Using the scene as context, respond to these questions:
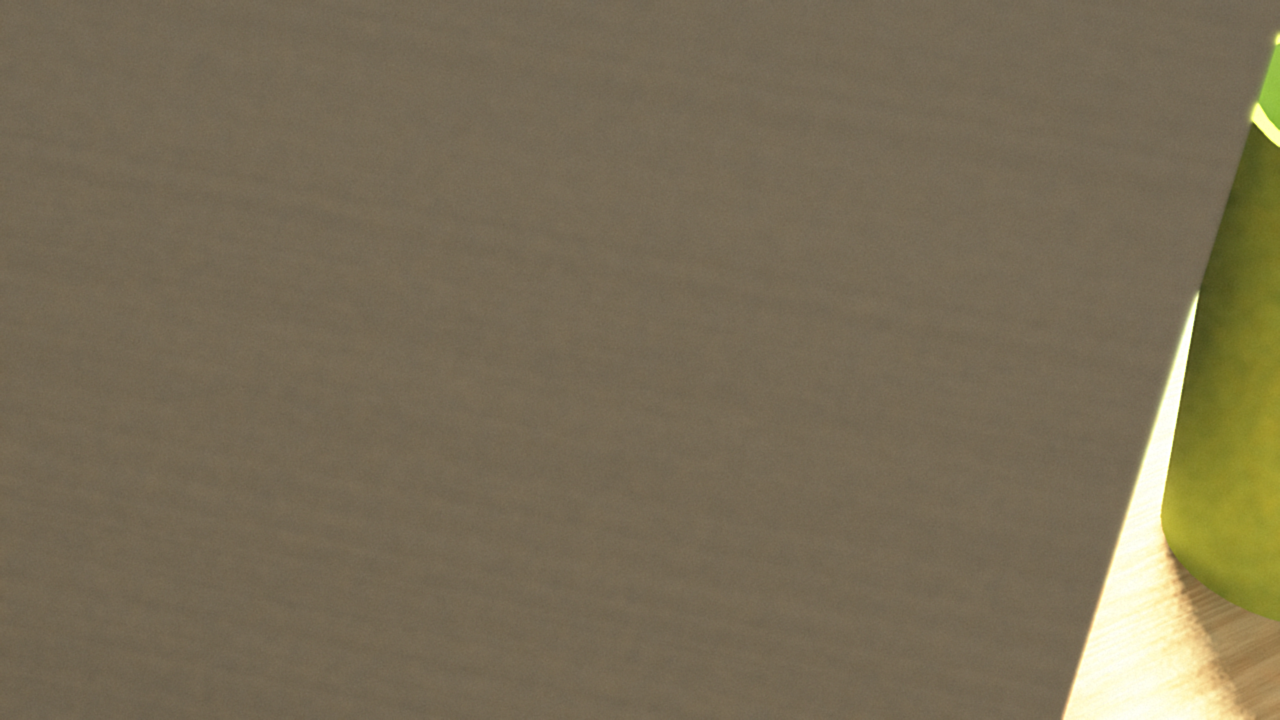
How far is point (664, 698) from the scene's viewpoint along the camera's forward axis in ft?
0.777

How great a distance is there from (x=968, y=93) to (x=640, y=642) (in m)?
0.082

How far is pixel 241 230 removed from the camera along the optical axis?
8.19 inches

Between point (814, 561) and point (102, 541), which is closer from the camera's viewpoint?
point (814, 561)

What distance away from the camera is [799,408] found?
0.679 feet

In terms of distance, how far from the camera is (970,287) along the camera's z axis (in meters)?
0.194

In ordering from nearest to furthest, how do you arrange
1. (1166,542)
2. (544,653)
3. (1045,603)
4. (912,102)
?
(912,102) < (1045,603) < (544,653) < (1166,542)

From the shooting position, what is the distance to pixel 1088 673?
393 mm

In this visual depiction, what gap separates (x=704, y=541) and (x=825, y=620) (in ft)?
0.056

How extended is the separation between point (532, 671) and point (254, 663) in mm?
37

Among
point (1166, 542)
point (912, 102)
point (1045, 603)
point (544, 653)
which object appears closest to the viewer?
point (912, 102)

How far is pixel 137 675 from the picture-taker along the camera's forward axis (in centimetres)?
25.4

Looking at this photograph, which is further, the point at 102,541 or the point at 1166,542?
the point at 1166,542

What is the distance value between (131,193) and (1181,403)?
26.5 centimetres

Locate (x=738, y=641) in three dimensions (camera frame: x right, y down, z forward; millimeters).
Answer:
(11, 33, 229)

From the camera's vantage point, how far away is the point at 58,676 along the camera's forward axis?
0.843 feet

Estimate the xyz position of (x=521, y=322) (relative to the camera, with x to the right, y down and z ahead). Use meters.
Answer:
(-0.012, -0.004, 0.208)

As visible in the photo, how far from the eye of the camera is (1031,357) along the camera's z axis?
0.197m

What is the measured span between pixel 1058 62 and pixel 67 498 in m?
0.129

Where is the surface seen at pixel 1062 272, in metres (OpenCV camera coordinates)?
(0.041, -0.008, 0.191)

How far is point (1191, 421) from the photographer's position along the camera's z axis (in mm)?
405

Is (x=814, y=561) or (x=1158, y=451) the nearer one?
(x=814, y=561)

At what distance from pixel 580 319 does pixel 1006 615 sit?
0.058 m
